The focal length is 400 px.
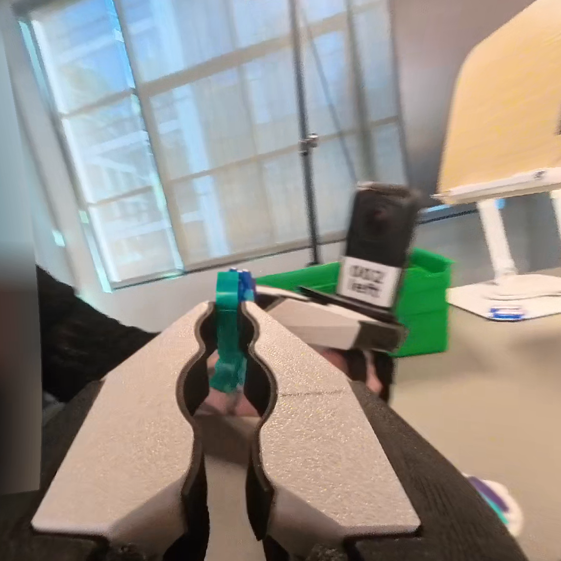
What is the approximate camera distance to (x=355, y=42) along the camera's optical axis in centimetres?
288.8

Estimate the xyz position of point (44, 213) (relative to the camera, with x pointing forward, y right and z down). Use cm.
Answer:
(302.8, -188.6, -52.5)

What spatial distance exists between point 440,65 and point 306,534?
167.7cm

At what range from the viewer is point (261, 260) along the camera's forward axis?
10.094 feet

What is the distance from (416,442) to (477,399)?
314 millimetres

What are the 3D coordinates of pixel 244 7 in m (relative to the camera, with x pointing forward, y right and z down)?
(2.887, -0.273, -1.749)

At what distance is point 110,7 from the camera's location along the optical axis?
116.61 inches

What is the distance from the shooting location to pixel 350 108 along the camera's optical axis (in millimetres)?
2948

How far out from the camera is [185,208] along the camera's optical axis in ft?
10.282

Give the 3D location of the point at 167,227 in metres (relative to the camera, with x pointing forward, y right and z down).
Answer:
(3.171, -0.929, -0.403)

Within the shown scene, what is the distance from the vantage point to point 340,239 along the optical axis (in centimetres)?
299.0

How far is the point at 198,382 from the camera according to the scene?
0.324 feet

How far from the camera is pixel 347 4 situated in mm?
2861

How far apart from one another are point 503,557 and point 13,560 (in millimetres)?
74

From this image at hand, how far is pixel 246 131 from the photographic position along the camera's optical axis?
3.002 m
